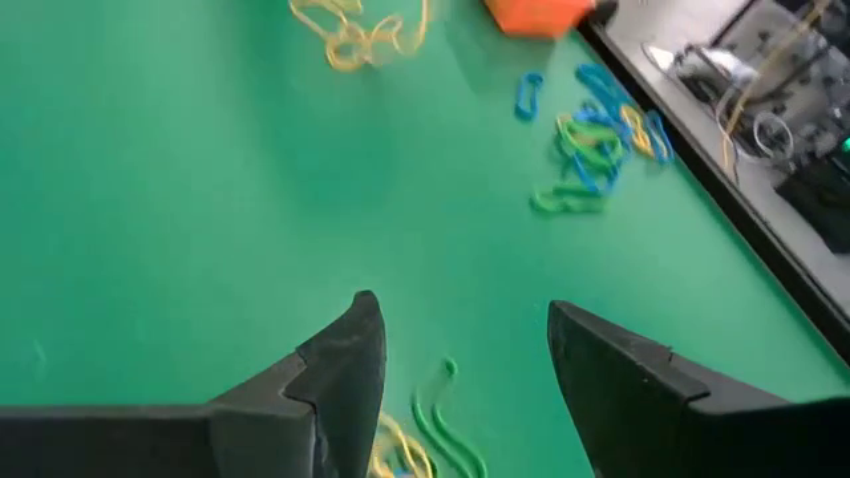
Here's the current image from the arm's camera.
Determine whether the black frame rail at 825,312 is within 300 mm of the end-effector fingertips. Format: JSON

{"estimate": false}

